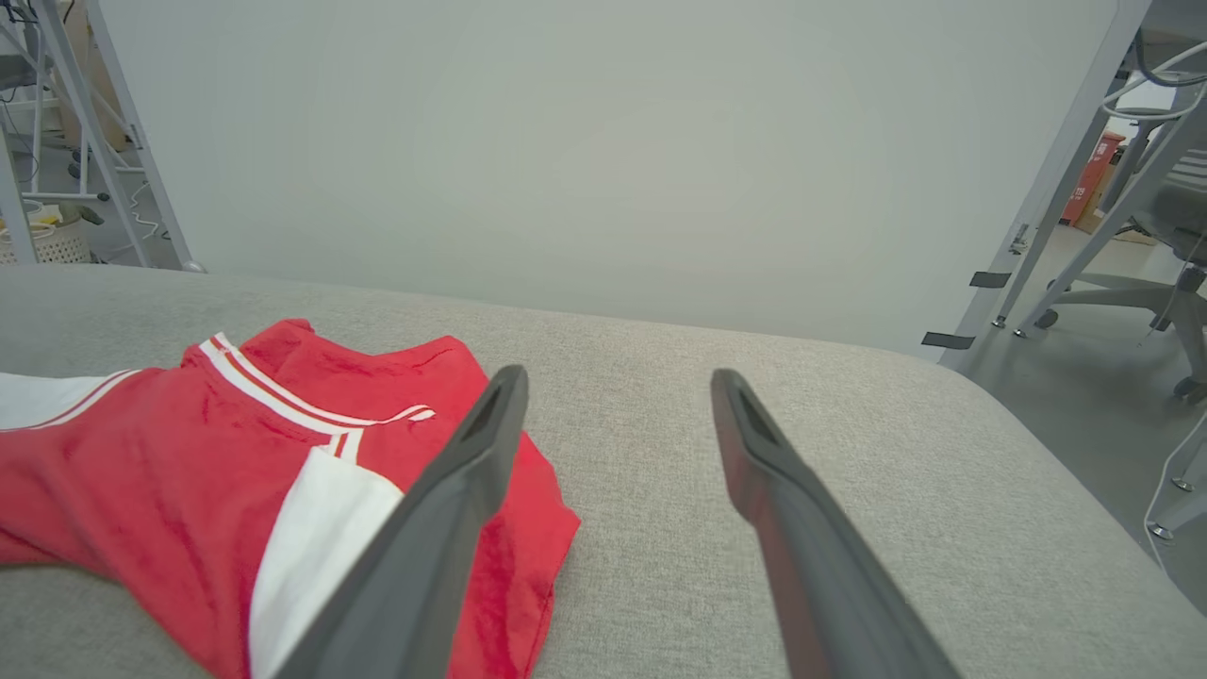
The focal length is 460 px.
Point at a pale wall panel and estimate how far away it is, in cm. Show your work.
Position in the image: (604, 159)
Edge pixels: (163, 180), (1033, 180)
Size in the image = 1033 - 163 = 870 px
Actual size ≈ 118.0 cm
Depth = focal length · actual size / size in the image = 460 · 118.0 / 870 = 62.4 cm
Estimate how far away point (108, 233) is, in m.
1.43
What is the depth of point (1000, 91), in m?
0.47
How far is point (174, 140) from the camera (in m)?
0.64
